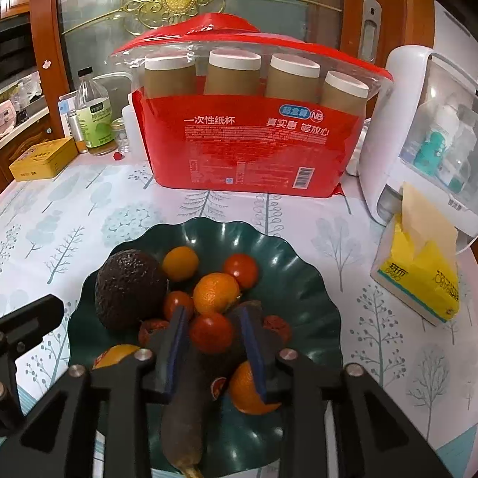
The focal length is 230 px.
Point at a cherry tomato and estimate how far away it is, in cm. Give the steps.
Pixel: (241, 266)
Endpoints: (229, 257), (255, 282)
Size in pixels = sqrt((255 - 229)**2 + (282 - 257)**2) = 36 px
Physical size ~ 3.3 cm
Depth = focal length * physical size / size in pixels = 230 * 3.3 / 36 = 21.1 cm
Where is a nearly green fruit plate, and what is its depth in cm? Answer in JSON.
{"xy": [290, 289], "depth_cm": 20.4}
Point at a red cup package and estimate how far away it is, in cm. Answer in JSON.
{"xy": [236, 107], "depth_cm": 19.6}
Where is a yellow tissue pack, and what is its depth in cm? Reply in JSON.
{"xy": [406, 249], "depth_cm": 18.3}
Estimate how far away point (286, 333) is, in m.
0.166
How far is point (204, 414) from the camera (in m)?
0.126
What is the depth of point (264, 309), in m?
0.201
